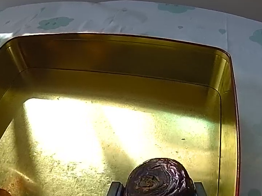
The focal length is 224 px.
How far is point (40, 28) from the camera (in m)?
0.304
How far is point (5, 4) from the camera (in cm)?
50.2
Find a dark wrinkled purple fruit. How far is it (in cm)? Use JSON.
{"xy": [159, 194], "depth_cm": 10.0}
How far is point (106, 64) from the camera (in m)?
0.217
